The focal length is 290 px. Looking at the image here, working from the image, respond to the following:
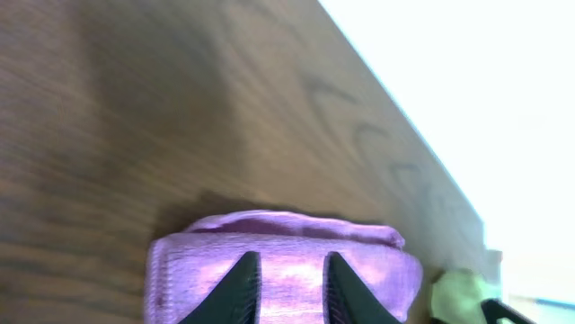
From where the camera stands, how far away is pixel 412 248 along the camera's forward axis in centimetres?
44.3

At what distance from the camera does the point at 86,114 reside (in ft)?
0.459

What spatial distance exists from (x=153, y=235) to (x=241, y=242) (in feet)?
0.161

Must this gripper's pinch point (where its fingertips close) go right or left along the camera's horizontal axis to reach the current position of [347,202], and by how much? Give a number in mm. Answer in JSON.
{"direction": "right", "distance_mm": 63}

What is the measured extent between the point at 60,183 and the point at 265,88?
0.149m

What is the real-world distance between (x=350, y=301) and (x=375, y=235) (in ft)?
0.928

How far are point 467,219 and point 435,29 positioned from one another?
22.77 inches

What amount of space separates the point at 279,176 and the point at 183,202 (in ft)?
0.278

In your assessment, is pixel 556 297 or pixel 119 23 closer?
pixel 119 23

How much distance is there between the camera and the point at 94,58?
5.67 inches

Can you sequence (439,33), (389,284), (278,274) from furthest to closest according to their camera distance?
(439,33) > (389,284) > (278,274)

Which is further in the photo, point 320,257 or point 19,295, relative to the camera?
point 320,257

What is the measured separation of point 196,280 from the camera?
0.150 m

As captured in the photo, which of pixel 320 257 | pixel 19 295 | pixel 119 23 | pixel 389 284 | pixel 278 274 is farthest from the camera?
pixel 389 284

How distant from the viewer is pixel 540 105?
417 millimetres

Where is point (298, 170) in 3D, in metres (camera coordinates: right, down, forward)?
(0.008, 0.007, 0.256)

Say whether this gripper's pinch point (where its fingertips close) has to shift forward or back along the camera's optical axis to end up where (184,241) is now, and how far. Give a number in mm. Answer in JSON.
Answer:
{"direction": "forward", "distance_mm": 56}

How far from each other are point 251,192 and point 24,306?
130mm

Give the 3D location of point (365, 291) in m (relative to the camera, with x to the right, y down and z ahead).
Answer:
(0.018, 0.030, 0.067)

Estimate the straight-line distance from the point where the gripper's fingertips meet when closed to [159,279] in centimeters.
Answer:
8.4

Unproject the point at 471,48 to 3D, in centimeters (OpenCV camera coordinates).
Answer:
(21.9, -13.8, 34.8)

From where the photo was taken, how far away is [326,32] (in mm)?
305

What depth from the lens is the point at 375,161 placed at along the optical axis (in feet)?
1.210

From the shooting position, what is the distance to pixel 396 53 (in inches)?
14.51

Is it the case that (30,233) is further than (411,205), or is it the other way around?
(411,205)

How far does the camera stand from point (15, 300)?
11.7 cm

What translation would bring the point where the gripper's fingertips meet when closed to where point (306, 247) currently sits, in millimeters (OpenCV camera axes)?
(14, 29, 122)
